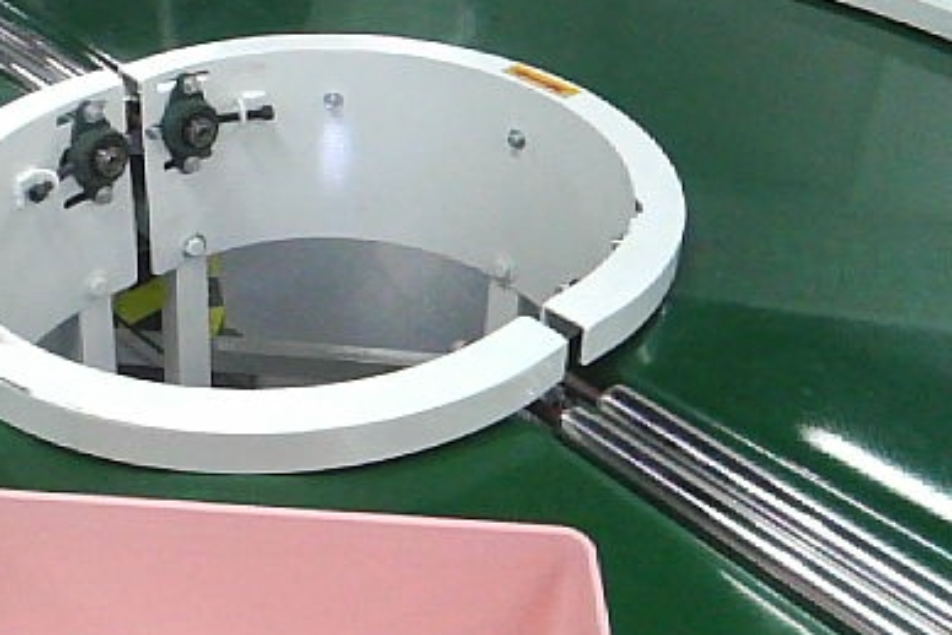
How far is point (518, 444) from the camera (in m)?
0.77
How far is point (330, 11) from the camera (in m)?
1.44
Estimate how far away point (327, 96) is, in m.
1.26
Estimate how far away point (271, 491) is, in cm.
72.3
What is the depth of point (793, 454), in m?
0.77
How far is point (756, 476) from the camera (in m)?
0.76
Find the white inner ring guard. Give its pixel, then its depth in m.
(523, 177), 1.189 m
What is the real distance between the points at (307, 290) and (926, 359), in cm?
151.1
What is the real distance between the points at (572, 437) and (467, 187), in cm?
47.9
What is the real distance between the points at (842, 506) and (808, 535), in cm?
4.5
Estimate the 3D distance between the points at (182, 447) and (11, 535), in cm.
14.9
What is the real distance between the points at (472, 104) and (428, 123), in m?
0.06
